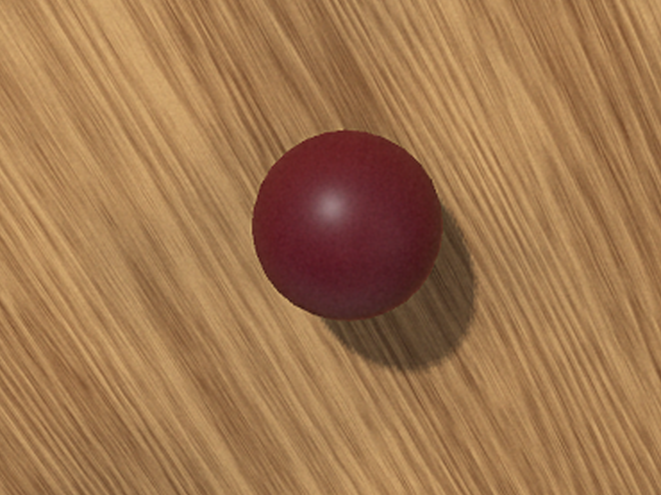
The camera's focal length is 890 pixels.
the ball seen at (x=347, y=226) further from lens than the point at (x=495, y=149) no
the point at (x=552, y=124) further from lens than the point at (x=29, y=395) no
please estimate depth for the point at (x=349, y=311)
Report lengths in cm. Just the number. 19.0
